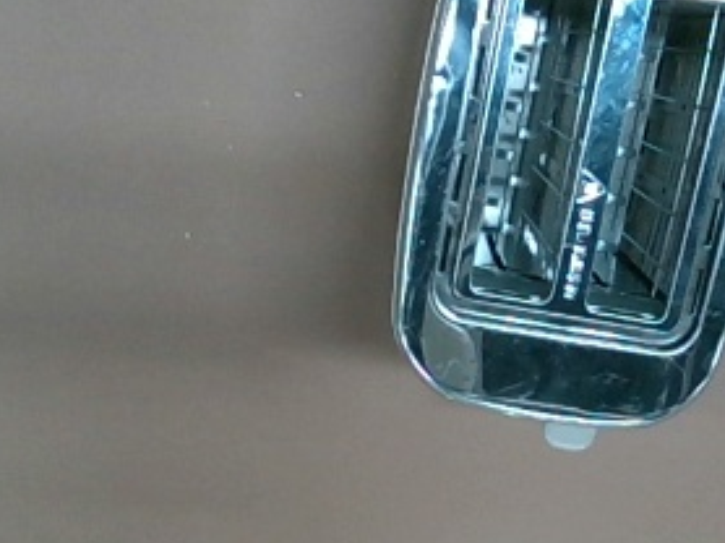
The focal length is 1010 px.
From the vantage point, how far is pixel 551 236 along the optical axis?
1.497 feet

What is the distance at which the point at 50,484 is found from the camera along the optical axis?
0.67 meters

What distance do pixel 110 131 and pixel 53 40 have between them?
0.06 metres

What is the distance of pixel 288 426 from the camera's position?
2.132 feet

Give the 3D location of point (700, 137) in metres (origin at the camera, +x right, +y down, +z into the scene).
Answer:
(0.149, -0.059, 0.436)

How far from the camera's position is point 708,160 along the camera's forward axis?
43.2 cm

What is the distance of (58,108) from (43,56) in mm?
31

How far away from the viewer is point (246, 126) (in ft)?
1.99

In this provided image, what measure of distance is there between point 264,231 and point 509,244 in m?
0.17

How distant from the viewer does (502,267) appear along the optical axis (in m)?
0.51

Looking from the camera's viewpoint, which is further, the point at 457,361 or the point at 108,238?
the point at 108,238

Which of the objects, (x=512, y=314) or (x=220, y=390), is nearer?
(x=512, y=314)

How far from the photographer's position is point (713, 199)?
43.5 centimetres

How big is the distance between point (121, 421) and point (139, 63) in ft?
0.74

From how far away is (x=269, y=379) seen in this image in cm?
64.4

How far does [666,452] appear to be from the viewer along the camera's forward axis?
641 millimetres

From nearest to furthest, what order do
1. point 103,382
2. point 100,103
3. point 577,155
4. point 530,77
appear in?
point 577,155
point 530,77
point 100,103
point 103,382

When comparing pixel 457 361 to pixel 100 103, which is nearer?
pixel 457 361

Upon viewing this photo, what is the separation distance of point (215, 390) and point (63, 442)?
105mm

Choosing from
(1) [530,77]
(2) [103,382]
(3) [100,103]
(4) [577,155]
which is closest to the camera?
(4) [577,155]

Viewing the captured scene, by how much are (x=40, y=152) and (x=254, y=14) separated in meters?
0.15

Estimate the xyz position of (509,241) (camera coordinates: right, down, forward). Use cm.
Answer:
(7.7, -1.6, 51.7)

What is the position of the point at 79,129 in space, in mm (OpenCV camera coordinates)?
(-167, -84, 614)
